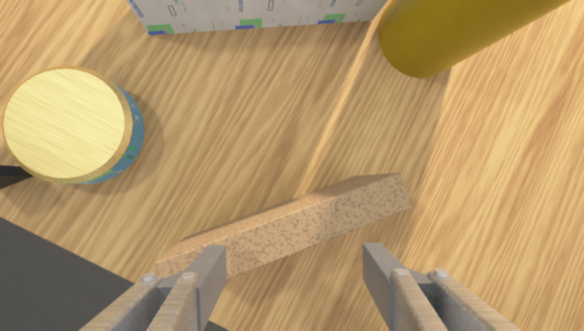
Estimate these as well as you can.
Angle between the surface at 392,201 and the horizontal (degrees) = 0
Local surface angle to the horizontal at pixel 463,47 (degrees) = 90
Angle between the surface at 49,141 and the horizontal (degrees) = 0
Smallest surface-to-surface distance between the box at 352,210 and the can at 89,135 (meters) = 0.072
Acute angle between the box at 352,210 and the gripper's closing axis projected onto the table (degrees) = 18
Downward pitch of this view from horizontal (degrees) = 81
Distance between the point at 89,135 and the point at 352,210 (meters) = 0.189
